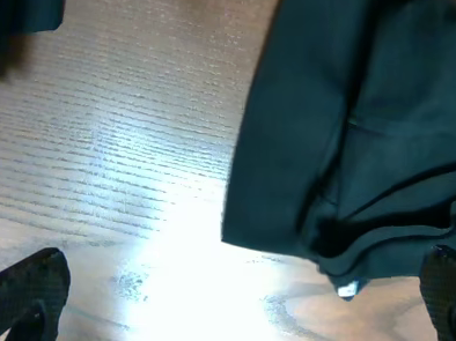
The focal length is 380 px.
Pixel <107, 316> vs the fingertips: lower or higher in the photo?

lower

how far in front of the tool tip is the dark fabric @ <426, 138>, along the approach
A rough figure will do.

approximately 6 inches

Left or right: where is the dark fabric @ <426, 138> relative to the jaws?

right

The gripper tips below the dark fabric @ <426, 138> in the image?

yes

